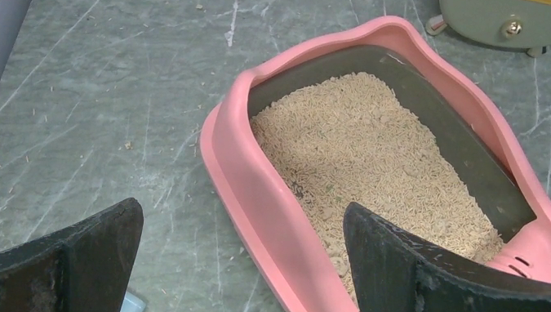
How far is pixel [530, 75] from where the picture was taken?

524mm.

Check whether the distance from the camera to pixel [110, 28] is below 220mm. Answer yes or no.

No.

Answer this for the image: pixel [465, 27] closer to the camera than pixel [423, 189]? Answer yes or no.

No.

